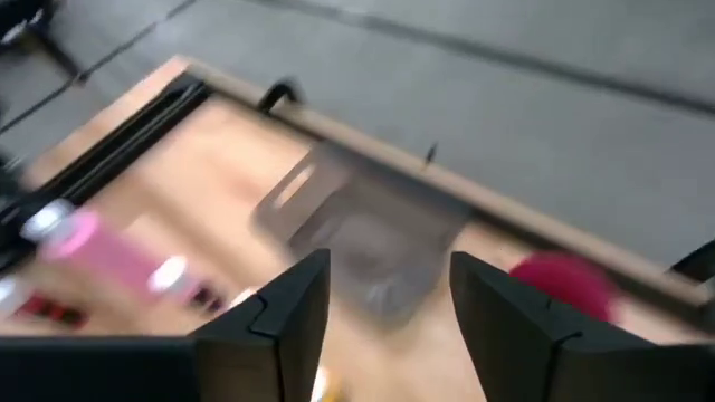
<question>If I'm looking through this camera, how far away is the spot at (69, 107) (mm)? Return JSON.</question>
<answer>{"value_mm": 2239}</answer>
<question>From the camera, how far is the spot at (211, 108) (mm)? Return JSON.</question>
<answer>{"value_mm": 630}</answer>
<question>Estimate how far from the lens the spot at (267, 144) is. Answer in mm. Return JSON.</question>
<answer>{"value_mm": 561}</answer>
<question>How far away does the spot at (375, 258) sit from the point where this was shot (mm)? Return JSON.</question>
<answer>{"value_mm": 430}</answer>
